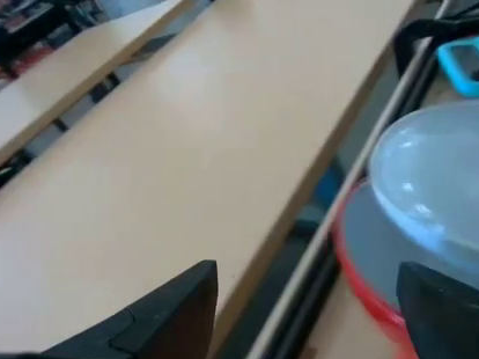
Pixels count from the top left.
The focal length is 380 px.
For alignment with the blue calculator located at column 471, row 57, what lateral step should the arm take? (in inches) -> From here, 8.0 inches to the right.
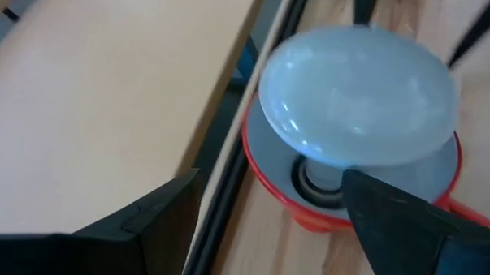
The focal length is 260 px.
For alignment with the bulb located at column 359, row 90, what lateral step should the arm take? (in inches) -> From here, 1.5 inches to the right.
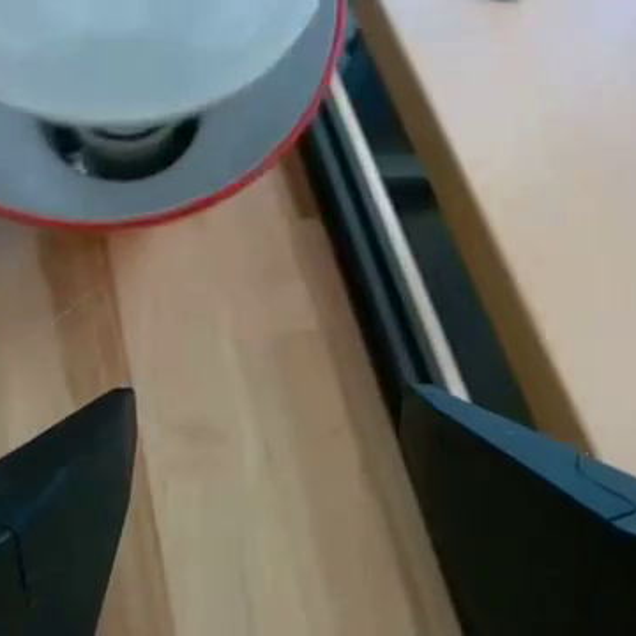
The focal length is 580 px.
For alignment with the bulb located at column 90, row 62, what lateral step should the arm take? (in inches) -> From here, 1.5 inches to the left.
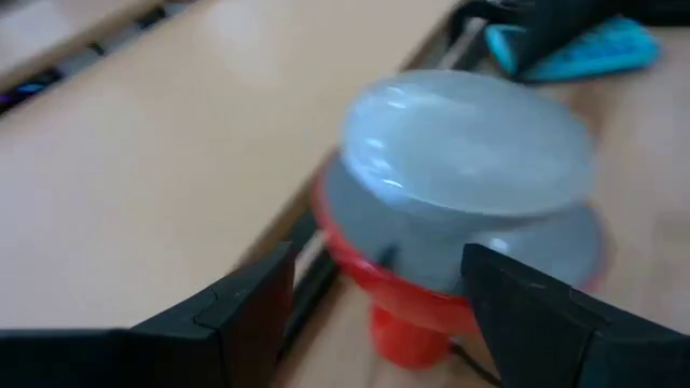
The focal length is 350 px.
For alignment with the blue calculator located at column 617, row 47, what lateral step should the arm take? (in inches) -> From here, 10.7 inches to the right.
